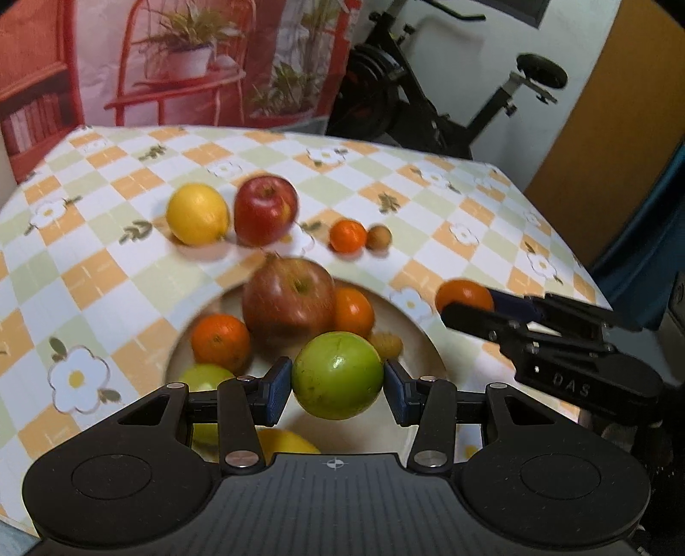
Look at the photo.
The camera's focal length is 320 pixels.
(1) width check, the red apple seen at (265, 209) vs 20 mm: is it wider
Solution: Yes.
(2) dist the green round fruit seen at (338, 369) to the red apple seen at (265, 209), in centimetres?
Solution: Around 17.4 cm, point to point.
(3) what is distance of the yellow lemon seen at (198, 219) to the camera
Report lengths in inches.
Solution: It's 9.8 in away.
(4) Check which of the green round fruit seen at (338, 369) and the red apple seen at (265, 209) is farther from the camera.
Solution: The red apple sits farther back.
